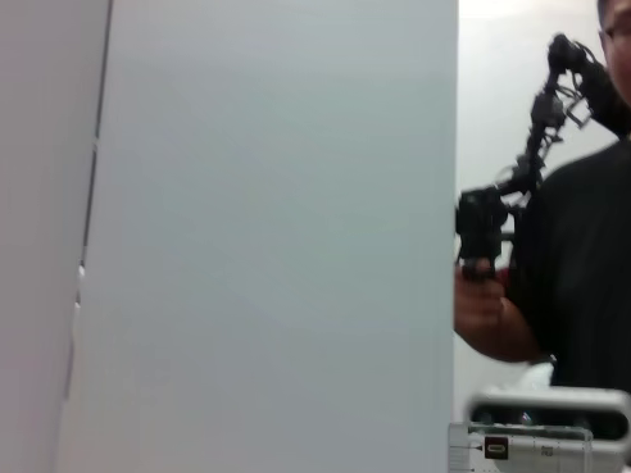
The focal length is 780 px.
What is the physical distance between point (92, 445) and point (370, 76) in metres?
0.489

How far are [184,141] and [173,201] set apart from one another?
69mm

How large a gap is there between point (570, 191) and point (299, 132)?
0.420m

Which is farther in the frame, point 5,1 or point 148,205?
point 148,205

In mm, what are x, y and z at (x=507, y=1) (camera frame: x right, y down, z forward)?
(763, -936, 3120)

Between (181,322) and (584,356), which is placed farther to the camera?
(584,356)

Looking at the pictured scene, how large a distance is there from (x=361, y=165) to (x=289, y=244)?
115 millimetres

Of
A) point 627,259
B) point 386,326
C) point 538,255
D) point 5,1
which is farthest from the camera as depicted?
point 538,255

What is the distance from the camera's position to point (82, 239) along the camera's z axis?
2.774 ft

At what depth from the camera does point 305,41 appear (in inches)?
34.35

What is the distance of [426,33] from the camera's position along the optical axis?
86.2 centimetres

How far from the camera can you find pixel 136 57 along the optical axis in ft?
2.899

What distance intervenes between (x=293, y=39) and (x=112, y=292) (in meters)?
0.343

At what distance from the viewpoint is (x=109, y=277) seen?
2.760 ft

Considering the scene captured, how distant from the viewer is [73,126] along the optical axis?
819 mm

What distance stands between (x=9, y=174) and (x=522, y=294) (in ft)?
2.265

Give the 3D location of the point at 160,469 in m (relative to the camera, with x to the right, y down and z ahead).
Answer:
(-0.157, 0.237, 0.801)

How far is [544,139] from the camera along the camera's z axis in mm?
1196

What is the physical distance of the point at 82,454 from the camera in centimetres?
81.1

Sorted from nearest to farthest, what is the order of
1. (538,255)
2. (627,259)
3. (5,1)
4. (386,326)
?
1. (5,1)
2. (386,326)
3. (627,259)
4. (538,255)

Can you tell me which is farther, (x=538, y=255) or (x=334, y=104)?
(x=538, y=255)

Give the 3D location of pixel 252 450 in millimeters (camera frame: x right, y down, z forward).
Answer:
(-64, 217, 797)

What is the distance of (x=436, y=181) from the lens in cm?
83.3
